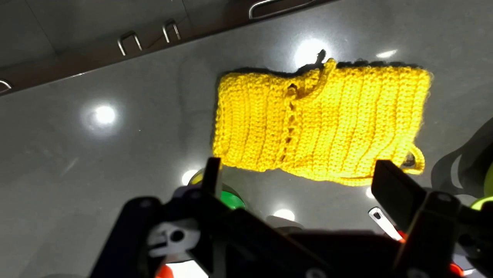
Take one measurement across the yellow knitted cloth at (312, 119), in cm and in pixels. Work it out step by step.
Actual size ≈ 27.4 cm
Opposite edges: (217, 110), (418, 129)
Size in pixels = √((418 − 217)² + (129 − 110)²) = 202 px
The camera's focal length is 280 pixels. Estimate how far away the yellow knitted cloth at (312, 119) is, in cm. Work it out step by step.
Depth = focal length × actual size ÷ size in pixels = 280 × 27.4 ÷ 202 = 38.0 cm
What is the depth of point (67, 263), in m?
0.538
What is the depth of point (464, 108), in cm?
39.9
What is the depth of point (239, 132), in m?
0.384
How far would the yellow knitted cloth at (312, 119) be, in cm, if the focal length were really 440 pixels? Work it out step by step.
Depth = focal length × actual size ÷ size in pixels = 440 × 27.4 ÷ 202 = 59.7 cm
